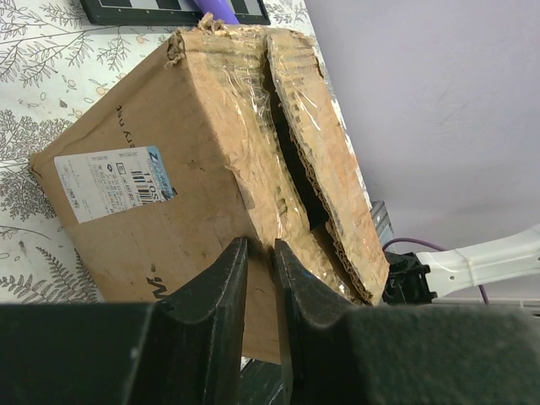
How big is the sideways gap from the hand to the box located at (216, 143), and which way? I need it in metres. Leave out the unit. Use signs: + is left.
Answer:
0.017
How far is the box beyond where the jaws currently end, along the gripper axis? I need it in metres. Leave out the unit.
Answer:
0.021
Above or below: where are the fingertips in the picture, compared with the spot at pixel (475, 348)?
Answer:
above
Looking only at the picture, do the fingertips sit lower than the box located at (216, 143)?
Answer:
yes
